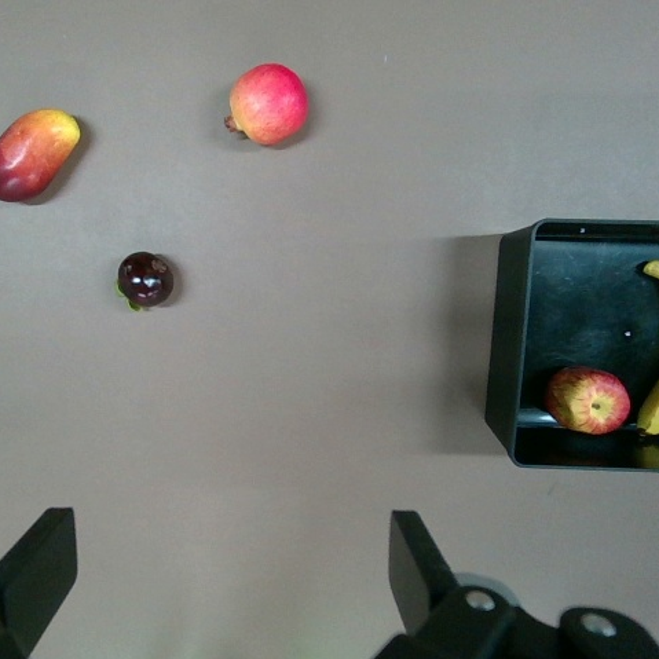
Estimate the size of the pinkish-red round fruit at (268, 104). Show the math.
Actual size ~ 7.5 cm
Edge pixels: (253, 139), (285, 66)
Apparent size = sqrt((285 - 253)**2 + (139 - 66)**2) = 80 px
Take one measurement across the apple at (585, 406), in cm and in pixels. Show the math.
Actual size ~ 6.6 cm
Edge pixels: (580, 430), (595, 369)
Apparent size = sqrt((595 - 580)**2 + (430 - 369)**2) = 63 px
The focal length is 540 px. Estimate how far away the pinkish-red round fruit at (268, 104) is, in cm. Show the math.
Distance from the camera = focal length * actual size / apparent size = 540 * 7.5 / 80 = 50.6 cm
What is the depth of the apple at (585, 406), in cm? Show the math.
Distance from the camera = focal length * actual size / apparent size = 540 * 6.6 / 63 = 56.6 cm
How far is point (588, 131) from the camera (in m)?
0.567
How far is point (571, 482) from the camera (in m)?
0.627
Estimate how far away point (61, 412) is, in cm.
64.8
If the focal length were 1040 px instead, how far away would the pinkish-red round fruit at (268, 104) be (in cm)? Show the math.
Distance from the camera = focal length * actual size / apparent size = 1040 * 7.5 / 80 = 97.5 cm
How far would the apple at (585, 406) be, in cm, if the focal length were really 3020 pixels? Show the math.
Distance from the camera = focal length * actual size / apparent size = 3020 * 6.6 / 63 = 316.4 cm
